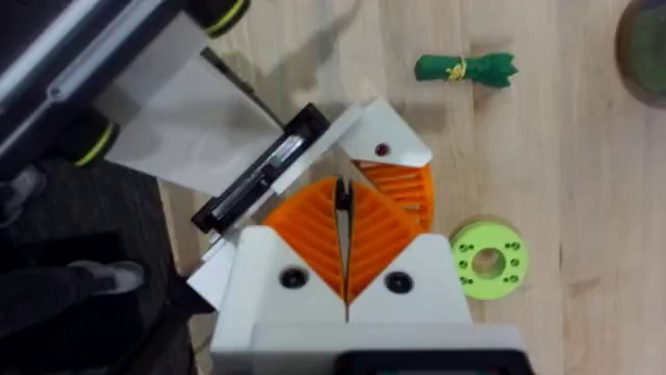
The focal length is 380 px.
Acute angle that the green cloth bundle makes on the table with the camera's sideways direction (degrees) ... 1°
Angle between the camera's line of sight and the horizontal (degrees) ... 79°
